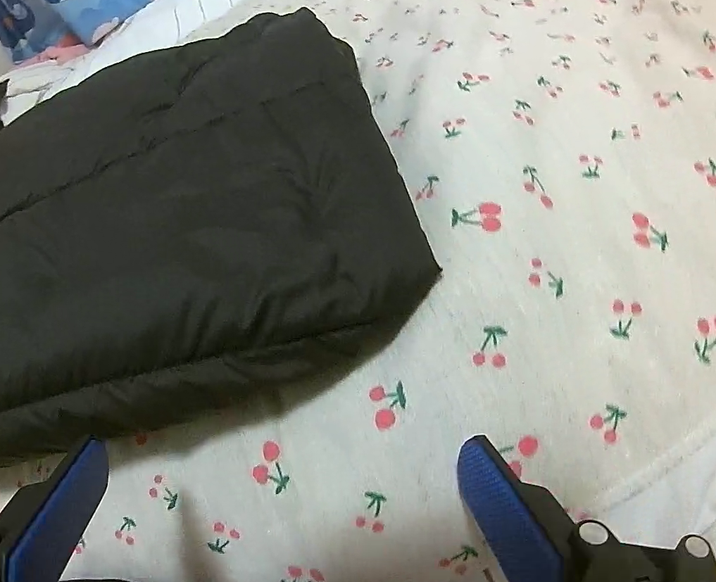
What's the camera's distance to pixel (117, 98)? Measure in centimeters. 21.0
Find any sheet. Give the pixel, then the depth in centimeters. (600, 212), 14.3 centimetres
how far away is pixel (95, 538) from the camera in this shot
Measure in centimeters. 14.4
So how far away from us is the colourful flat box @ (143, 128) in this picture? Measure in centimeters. Not visible
